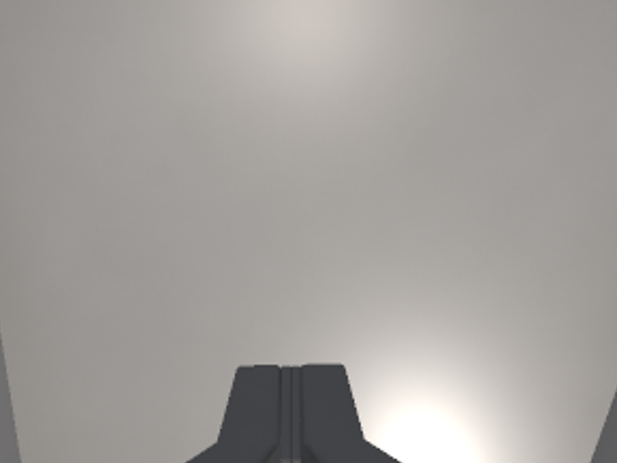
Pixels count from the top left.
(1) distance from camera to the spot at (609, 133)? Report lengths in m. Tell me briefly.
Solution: Looks like 0.202 m.
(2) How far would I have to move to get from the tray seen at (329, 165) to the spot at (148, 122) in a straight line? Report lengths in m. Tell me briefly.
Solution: Looks like 0.054 m.
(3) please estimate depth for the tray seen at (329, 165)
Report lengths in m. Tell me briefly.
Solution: About 0.205 m.
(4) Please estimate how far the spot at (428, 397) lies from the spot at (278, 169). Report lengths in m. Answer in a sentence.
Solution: It comes to 0.097 m.
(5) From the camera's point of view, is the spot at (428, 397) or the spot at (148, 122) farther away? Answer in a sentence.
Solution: I think the spot at (428, 397).
